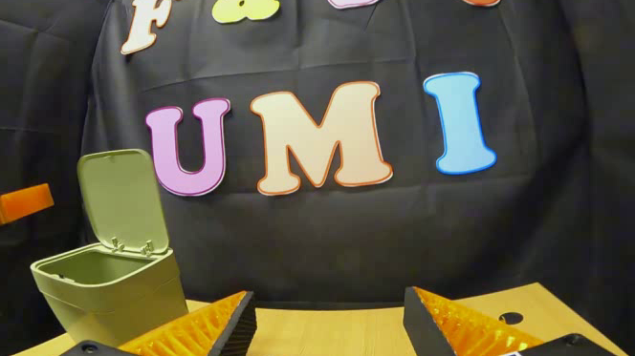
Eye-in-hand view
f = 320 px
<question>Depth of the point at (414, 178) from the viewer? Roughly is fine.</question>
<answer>Around 80 cm.</answer>
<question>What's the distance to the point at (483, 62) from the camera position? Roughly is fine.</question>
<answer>Its depth is about 77 cm.</answer>
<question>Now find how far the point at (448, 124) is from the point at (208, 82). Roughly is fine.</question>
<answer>About 70 cm.</answer>
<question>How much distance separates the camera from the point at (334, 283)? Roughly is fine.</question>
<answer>It's about 85 cm away.</answer>
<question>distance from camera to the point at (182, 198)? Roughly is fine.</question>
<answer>Somewhere near 88 cm.</answer>
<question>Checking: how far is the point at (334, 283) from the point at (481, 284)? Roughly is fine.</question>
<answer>approx 44 cm</answer>
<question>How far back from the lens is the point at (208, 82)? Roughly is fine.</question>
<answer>Looks like 87 cm.</answer>
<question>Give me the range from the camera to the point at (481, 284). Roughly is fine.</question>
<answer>About 80 cm.</answer>
